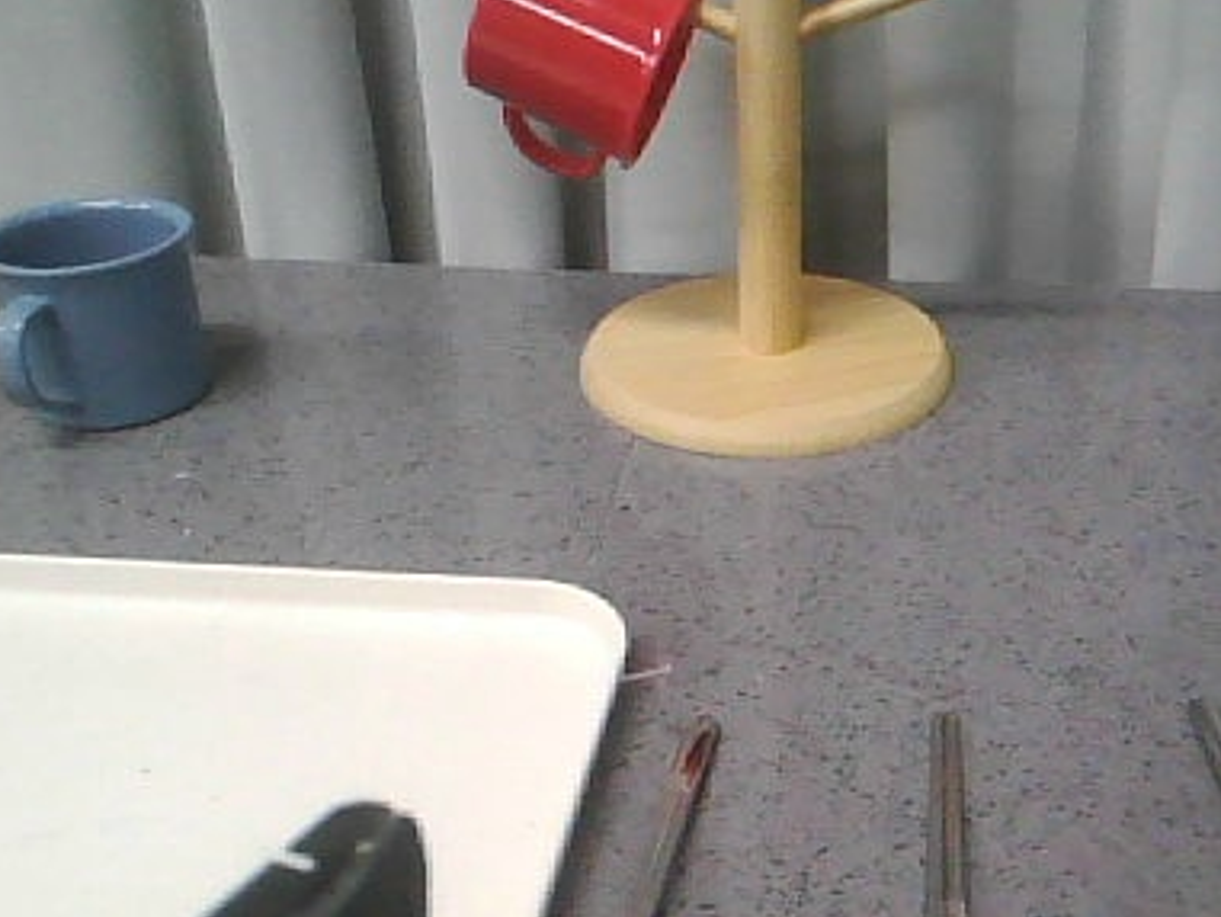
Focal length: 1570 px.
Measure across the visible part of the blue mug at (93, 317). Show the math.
Real size: about 9.1 cm
Edges: (78, 202), (108, 428)
Size in the image = sqrt((108 - 78)^2 + (428 - 202)^2) = 228 px
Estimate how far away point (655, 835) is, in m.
0.404
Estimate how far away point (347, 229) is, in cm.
73.0
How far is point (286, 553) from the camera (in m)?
0.517
